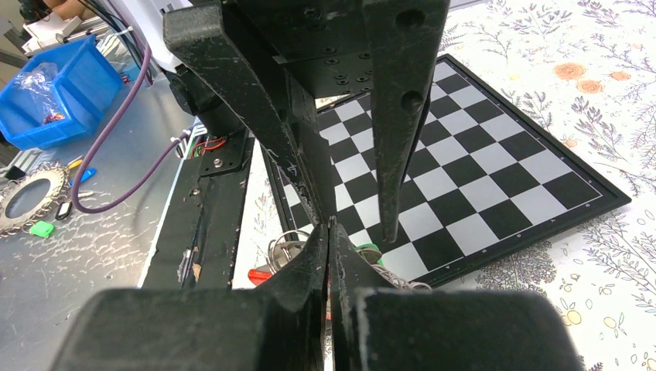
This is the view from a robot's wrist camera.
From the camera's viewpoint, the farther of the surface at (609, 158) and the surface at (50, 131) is the surface at (50, 131).
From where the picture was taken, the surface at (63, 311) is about 42.0 cm away.
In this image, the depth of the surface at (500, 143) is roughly 37.9 cm.
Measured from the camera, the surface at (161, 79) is 76.4 cm away.
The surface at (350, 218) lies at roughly 37.0 cm from the camera.
